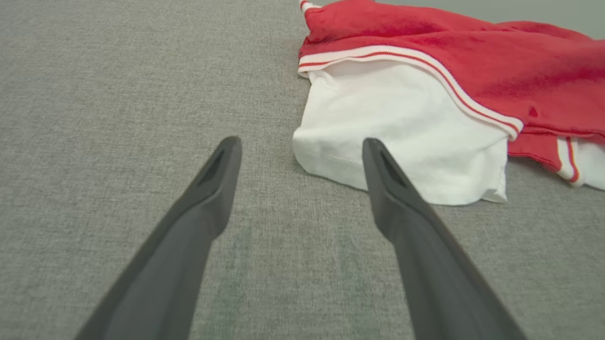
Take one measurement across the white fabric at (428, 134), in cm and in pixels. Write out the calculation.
Actual size ≈ 12.0 cm
Endpoints: (304, 110), (506, 150)
Size in pixels = √((506 - 304)² + (150 - 110)²) = 206 px
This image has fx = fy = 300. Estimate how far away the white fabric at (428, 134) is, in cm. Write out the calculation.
Distance from the camera = focal length × actual size / size in pixels = 300 × 12.0 / 206 = 17.5 cm
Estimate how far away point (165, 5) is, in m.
0.274
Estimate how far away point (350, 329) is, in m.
0.120
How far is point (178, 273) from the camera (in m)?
0.065
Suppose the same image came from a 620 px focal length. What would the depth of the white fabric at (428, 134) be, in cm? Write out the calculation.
Distance from the camera = focal length × actual size / size in pixels = 620 × 12.0 / 206 = 36.1 cm
